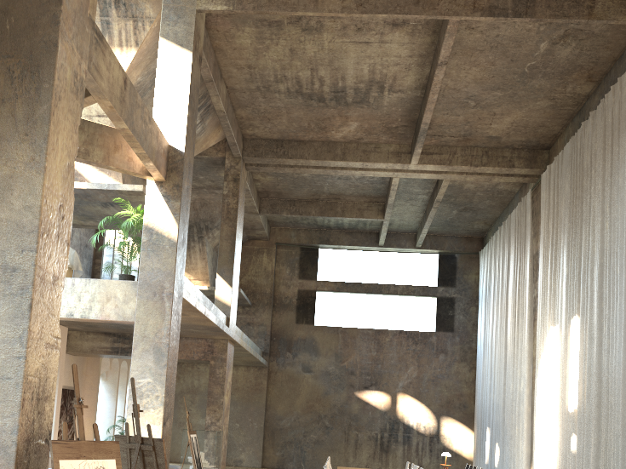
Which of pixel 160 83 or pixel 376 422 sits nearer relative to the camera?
pixel 160 83

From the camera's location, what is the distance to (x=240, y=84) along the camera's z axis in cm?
1770

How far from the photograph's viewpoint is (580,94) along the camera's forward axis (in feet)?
56.7

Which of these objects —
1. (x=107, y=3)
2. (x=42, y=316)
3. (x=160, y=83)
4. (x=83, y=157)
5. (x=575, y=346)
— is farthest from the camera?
(x=575, y=346)

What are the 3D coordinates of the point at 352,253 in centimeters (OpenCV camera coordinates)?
(306, 150, 5903)

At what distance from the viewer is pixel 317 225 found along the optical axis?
29.1 metres

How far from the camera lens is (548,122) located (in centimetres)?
1875

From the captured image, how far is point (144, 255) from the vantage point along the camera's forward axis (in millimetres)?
12564

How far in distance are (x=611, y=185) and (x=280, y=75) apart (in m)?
7.33

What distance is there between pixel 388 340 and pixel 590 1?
684 inches

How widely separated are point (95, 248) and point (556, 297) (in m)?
13.1

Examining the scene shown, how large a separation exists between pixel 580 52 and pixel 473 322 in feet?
49.2

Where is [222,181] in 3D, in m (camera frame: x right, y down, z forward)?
(-2.71, -1.55, 22.80)

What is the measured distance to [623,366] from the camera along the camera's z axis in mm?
13008

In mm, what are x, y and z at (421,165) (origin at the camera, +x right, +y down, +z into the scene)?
(2879, -1799, 20533)

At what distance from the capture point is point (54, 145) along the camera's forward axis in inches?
229

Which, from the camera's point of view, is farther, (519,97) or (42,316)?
(519,97)

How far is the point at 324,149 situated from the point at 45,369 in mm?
15560

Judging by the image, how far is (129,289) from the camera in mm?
12830

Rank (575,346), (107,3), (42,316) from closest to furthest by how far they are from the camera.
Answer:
(42,316), (107,3), (575,346)

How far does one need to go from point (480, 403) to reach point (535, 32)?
47.9ft

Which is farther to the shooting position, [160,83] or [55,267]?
[160,83]

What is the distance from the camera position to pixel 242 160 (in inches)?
819
